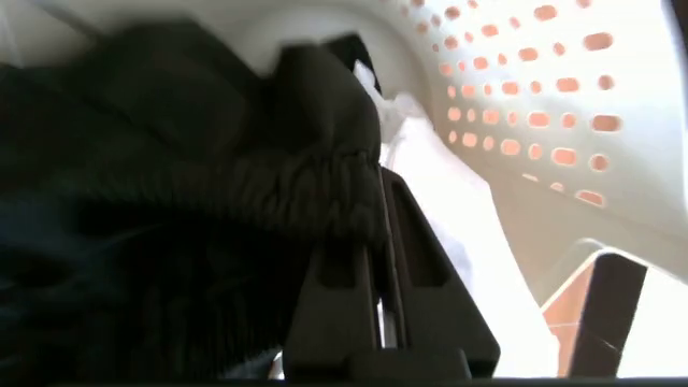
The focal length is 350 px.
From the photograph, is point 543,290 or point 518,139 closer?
point 543,290

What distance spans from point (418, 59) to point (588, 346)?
694mm

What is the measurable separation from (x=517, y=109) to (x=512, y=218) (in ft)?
0.40

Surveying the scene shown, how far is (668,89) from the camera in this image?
0.26 meters

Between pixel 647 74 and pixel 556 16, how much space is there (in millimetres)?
84

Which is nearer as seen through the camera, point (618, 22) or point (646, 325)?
point (618, 22)

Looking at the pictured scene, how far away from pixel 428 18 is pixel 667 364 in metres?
0.72

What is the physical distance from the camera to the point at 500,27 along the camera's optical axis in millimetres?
350

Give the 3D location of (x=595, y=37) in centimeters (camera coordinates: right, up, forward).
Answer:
(20.4, 12.6, 28.2)

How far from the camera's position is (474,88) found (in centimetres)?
42.0

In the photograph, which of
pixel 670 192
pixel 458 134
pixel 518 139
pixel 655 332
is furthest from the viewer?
pixel 655 332

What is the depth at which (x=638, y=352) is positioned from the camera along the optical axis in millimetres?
667

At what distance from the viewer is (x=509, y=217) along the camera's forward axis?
0.34 metres

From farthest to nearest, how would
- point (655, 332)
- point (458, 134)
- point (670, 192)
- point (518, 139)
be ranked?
point (655, 332)
point (458, 134)
point (518, 139)
point (670, 192)

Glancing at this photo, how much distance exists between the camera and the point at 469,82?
423 mm

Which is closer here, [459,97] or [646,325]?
[459,97]

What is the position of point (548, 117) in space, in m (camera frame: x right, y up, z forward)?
(0.206, 0.075, 0.348)

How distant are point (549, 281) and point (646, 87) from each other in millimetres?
167

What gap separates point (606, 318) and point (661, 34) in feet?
2.21

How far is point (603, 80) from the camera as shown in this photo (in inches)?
11.53

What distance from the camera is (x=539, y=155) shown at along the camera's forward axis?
360 mm

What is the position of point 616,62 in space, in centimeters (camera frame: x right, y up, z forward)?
(21.9, 10.4, 27.9)

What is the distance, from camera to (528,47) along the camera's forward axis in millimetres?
338
